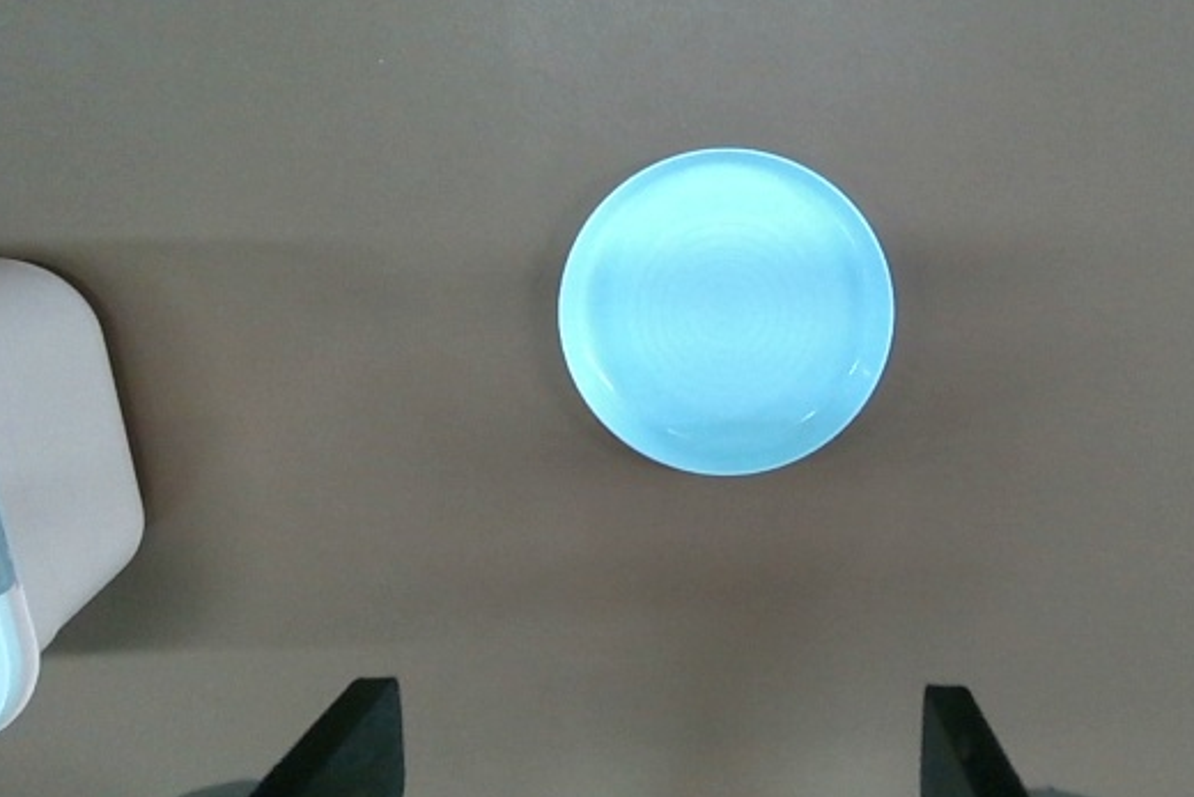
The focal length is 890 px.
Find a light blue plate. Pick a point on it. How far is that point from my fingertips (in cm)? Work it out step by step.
Where the fingertips would meet: at (670, 706), depth ≈ 16.4 cm
Light blue plate: at (726, 285), depth ≈ 49.7 cm
Forward = object depth - fingertip depth = 49.7 - 16.4 = 33.3 cm
Right of the fingertips ≈ 0.9 cm
Down from the fingertips ≈ -11.4 cm
Distance = √(forward² + right² + down²) = √(33.3² + 0.9² + (-11.4)²) = 35.2 cm
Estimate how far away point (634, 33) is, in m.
0.461
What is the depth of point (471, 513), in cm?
54.1
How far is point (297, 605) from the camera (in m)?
0.558
